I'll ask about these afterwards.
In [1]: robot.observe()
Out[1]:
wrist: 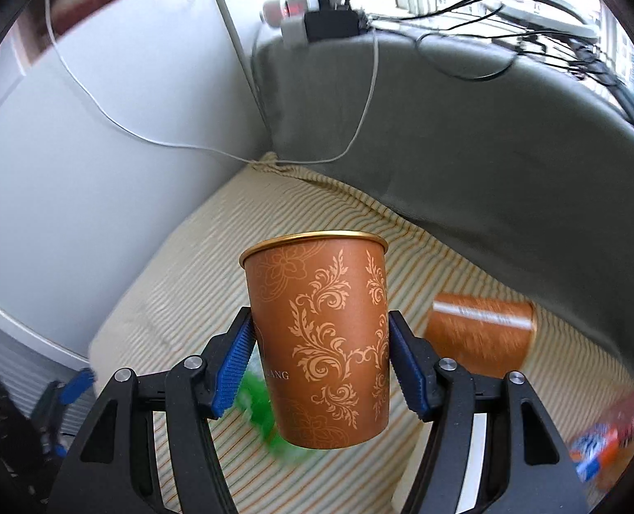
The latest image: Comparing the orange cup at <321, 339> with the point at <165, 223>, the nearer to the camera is the orange cup at <321, 339>.
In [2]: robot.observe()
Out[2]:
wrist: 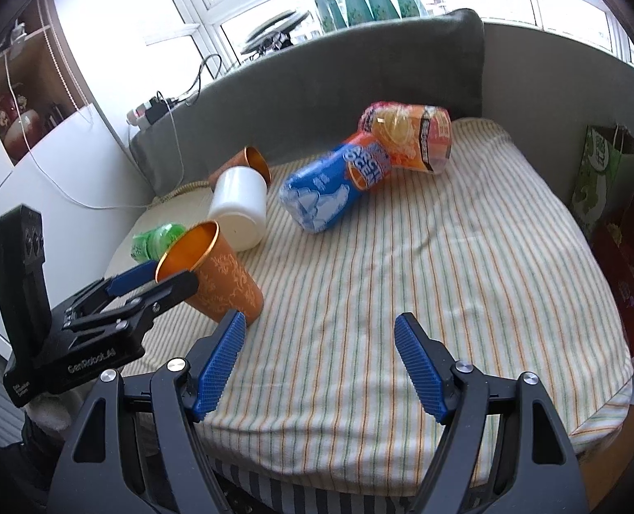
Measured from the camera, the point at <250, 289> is 8.4 inches away.
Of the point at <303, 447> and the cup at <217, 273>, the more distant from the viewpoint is the cup at <217, 273>.
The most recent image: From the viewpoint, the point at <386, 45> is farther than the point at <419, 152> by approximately 1.9 inches.
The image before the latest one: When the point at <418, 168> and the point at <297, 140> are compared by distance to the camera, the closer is the point at <418, 168>.
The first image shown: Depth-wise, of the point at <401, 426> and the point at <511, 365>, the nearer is the point at <511, 365>.
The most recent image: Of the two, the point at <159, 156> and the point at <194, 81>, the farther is the point at <194, 81>.
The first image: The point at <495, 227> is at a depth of 8.5 inches.
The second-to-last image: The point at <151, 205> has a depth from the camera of 13.3 inches.
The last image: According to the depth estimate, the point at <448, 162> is 10.5 inches from the camera.
